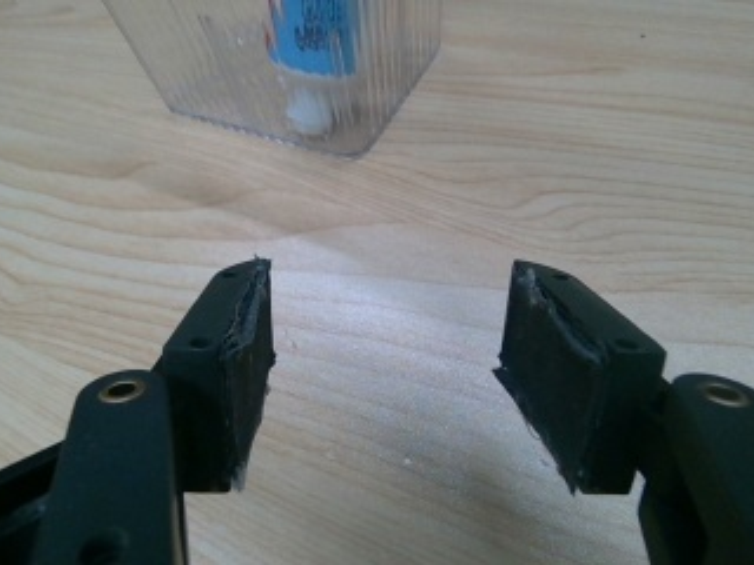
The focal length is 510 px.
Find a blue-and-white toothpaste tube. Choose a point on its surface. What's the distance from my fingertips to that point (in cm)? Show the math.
Where the fingertips would meet: at (388, 312), depth ≈ 11.2 cm
Blue-and-white toothpaste tube: at (312, 38), depth ≈ 15.0 cm
Ahead = object depth − fingertip depth = 15.0 − 11.2 = 3.8 cm
Right of the fingertips ≈ -1.9 cm
Down from the fingertips ≈ -7.8 cm
Distance = √(ahead² + right² + down²) = √(3.8² + (-1.9)² + (-7.8)²) = 8.9 cm
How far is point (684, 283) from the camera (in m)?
0.143
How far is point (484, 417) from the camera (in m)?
0.132
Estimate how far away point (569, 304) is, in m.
0.084
